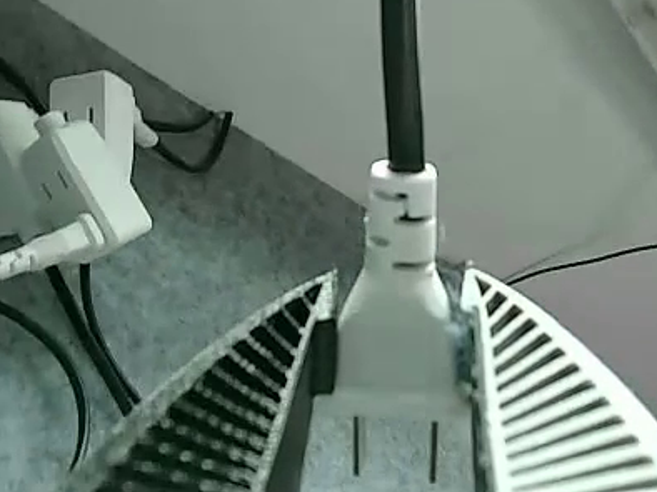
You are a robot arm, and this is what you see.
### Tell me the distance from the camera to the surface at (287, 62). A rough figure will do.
around 464 mm

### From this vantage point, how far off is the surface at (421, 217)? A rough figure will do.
around 119 mm

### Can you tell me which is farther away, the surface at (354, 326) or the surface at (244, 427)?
the surface at (354, 326)

